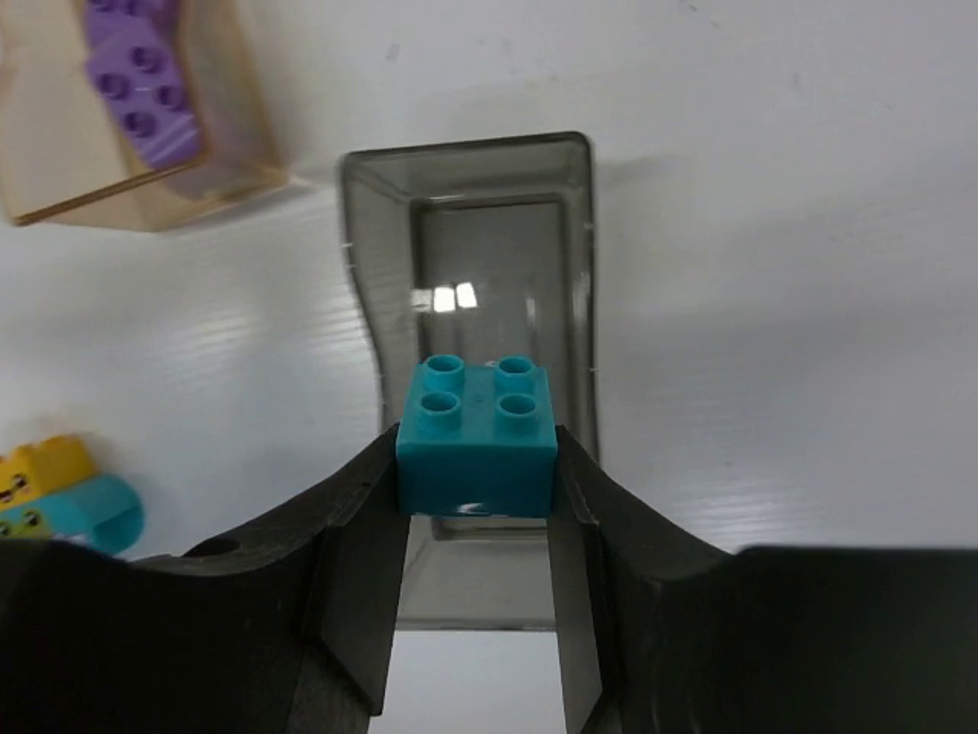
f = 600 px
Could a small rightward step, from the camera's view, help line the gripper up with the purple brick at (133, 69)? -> no
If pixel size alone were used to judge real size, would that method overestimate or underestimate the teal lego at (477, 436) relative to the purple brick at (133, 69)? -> overestimate
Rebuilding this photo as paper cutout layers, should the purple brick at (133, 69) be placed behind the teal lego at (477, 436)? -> yes
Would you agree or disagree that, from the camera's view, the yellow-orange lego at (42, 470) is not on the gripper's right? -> agree
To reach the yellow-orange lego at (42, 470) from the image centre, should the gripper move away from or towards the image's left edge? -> towards
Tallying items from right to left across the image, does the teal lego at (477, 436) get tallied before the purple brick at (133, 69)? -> yes
